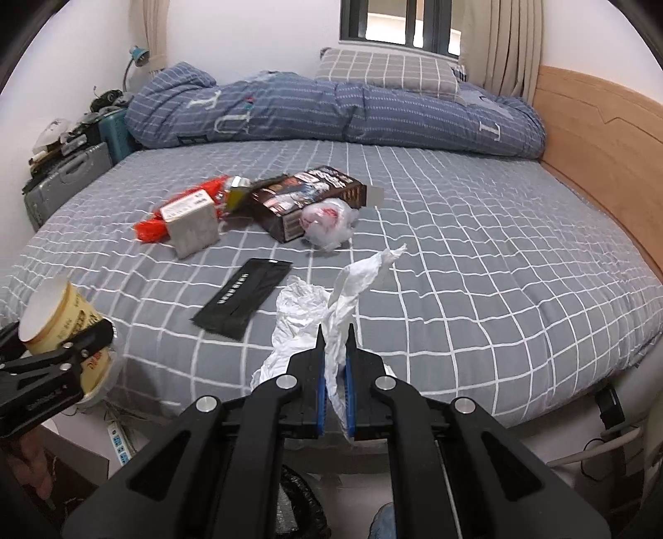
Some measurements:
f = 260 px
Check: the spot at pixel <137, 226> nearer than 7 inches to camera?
Nope

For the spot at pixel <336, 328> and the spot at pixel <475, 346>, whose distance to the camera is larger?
The spot at pixel <475, 346> is the more distant one.

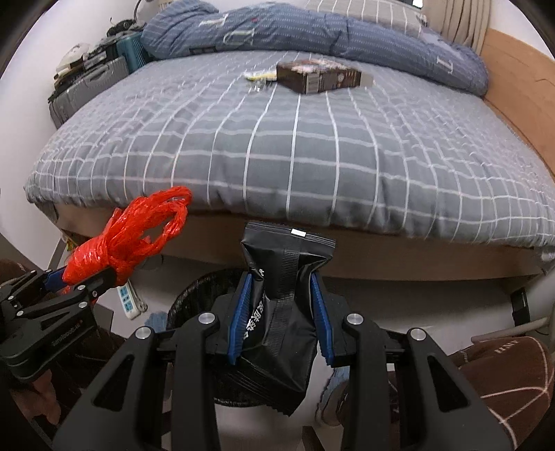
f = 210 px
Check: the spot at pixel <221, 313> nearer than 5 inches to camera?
Yep

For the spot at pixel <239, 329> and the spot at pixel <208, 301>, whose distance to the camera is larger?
The spot at pixel <208, 301> is the more distant one.

